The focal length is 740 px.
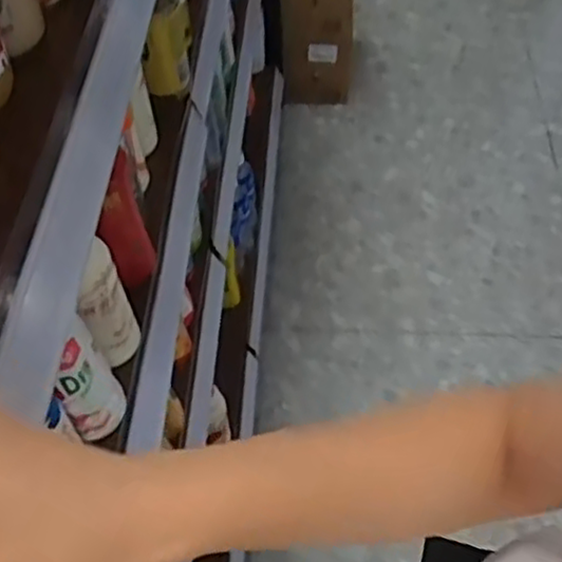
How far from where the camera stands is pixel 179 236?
1.097m

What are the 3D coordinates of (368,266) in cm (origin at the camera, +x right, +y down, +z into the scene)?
(22.3, -3.5, 189.8)

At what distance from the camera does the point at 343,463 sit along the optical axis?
12.93 inches

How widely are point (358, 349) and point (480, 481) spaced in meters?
1.371

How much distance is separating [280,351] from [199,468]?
55.17 inches

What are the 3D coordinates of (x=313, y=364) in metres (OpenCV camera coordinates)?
(0.074, 0.193, 1.691)

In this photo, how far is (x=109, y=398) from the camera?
0.669 m

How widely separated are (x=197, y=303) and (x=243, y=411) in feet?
1.139

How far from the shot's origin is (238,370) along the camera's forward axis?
1.417m

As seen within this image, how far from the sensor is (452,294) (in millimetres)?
1864

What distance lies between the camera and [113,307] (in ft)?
2.249

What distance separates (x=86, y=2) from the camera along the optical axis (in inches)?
25.48

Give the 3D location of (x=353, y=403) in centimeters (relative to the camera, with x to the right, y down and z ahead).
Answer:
(16.5, 27.8, 168.4)

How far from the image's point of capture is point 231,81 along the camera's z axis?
1.482 meters

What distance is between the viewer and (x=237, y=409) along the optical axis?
1378 mm

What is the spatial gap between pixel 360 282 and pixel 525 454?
1.504 meters

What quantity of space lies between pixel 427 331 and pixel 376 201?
429 millimetres

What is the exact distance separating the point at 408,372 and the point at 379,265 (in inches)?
12.83
